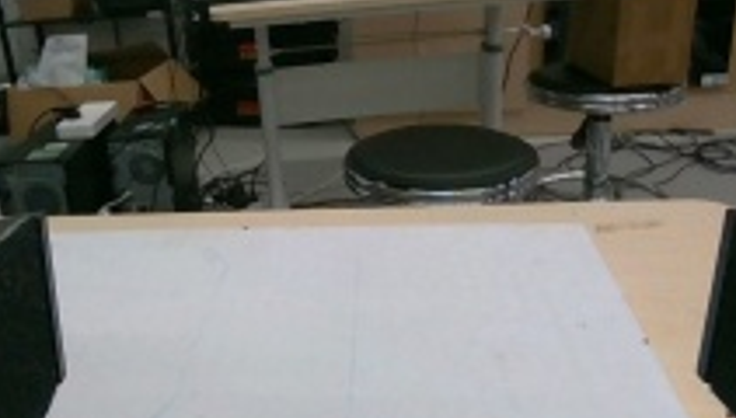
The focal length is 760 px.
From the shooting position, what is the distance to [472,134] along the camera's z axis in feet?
4.484

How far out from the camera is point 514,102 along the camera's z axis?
263.2cm

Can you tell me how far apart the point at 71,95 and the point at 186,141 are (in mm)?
830

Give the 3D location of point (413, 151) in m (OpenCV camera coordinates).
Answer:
(0.074, -0.097, 1.300)

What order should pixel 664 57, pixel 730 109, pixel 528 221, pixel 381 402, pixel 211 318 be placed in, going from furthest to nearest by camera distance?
pixel 730 109
pixel 664 57
pixel 528 221
pixel 211 318
pixel 381 402

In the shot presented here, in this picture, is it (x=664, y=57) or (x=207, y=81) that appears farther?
(x=207, y=81)

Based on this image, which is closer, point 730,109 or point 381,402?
point 381,402

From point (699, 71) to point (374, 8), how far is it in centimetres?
165.0

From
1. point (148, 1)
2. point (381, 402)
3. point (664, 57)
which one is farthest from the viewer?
point (148, 1)

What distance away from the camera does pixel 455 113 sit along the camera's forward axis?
2356 millimetres

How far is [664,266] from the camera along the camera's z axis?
42.3cm

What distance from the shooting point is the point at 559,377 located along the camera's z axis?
0.307m

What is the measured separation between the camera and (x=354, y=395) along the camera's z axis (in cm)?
30.0

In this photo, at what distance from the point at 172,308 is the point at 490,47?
1.722m

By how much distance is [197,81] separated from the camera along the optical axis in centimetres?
295.1

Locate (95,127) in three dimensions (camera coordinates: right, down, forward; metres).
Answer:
(-0.636, -0.192, 1.723)

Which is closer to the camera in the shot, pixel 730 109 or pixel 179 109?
pixel 179 109

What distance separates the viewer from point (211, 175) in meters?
2.541

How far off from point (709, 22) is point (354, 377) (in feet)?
8.741

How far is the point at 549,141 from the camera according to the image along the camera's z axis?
2664mm

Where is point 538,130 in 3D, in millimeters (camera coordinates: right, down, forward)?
(579, -269, 2668)

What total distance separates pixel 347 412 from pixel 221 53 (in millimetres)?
2779

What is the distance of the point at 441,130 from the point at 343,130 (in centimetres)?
148.7
